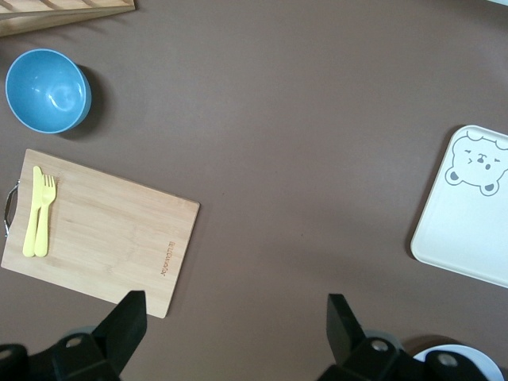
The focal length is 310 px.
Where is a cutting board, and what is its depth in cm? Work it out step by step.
Location: (121, 232)
Edge pixels: (15, 208), (182, 261)
Apparent size = √((182 − 15)² + (261 − 208)²) = 175 px
Physical size ≈ 32.7 cm
Depth = focal length × physical size ÷ apparent size = 310 × 32.7 ÷ 175 = 57.9 cm
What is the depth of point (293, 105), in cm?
55.4
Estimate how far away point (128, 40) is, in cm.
54.2
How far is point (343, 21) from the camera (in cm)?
53.5
